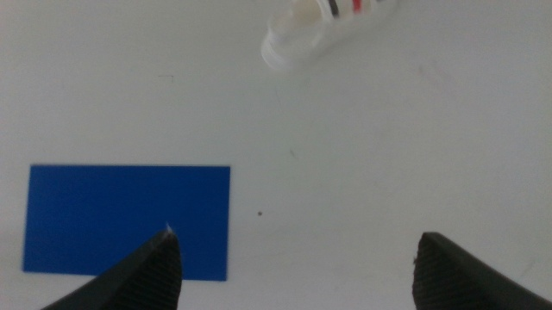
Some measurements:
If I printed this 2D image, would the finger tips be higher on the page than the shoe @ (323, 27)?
No.
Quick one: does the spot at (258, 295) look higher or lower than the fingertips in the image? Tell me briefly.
In the image, the spot at (258, 295) appears lower than the fingertips.
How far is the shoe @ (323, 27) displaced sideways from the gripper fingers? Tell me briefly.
Roughly 0.037 m right for the shoe @ (323, 27).
